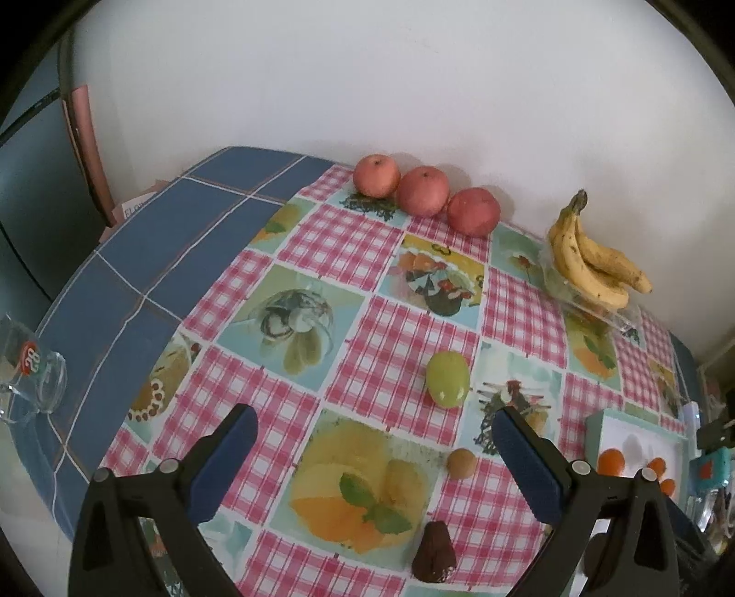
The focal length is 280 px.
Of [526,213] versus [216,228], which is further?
[526,213]

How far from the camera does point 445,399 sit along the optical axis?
222mm

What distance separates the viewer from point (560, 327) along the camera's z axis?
12.25 inches

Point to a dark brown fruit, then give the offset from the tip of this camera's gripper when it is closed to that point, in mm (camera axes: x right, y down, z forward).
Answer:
(434, 554), offset (45, 133, 20)

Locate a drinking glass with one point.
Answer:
[32,368]

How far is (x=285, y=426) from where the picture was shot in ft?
0.71

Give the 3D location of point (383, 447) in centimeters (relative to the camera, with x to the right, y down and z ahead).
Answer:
(0.9, 10.3, 21.8)

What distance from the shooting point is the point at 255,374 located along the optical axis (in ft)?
0.77

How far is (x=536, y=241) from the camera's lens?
1.352ft

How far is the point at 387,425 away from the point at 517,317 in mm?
203

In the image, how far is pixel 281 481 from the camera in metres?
0.19

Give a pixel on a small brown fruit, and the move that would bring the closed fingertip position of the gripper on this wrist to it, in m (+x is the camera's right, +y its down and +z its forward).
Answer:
(460,464), offset (0.072, 0.079, 0.069)

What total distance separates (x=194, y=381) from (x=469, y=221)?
379mm

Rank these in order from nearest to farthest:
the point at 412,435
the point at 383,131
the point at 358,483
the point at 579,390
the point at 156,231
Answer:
the point at 358,483, the point at 412,435, the point at 579,390, the point at 156,231, the point at 383,131

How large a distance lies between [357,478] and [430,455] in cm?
6.5

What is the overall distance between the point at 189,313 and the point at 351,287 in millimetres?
181

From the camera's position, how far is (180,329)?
0.24 metres

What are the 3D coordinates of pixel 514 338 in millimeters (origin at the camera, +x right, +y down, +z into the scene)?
(160, 18, 289)

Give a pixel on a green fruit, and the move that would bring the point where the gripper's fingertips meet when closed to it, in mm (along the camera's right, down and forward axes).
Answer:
(448, 379), offset (63, 12, 93)

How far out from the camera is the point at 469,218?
35.1cm
